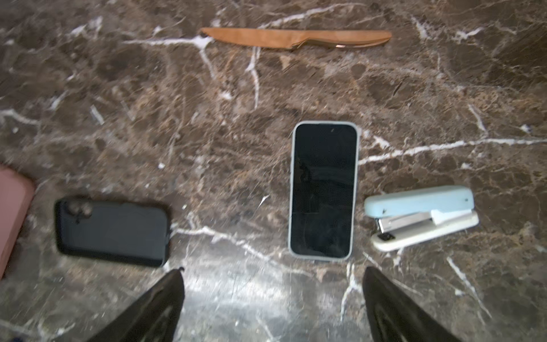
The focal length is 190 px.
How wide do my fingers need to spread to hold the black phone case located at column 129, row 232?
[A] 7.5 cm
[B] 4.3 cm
[A]
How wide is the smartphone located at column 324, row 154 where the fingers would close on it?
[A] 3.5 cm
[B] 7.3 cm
[B]
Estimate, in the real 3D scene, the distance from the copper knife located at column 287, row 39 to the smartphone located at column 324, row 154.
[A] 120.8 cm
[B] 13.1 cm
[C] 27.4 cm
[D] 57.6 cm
[B]
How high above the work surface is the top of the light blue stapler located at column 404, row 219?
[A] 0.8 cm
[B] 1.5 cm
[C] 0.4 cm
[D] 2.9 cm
[D]
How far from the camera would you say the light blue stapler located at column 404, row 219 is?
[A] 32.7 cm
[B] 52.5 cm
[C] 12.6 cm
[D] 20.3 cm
[D]
